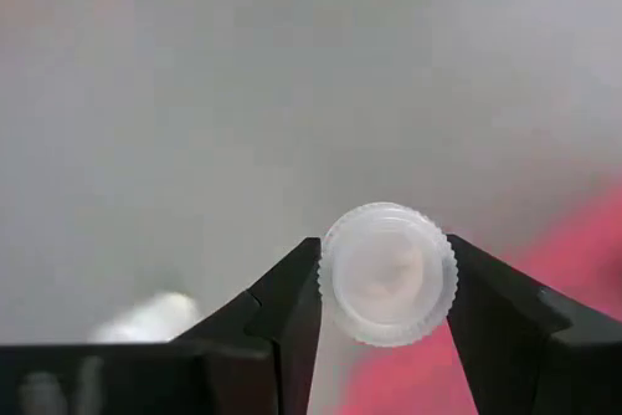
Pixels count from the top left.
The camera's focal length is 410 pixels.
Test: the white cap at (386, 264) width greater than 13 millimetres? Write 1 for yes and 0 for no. 1
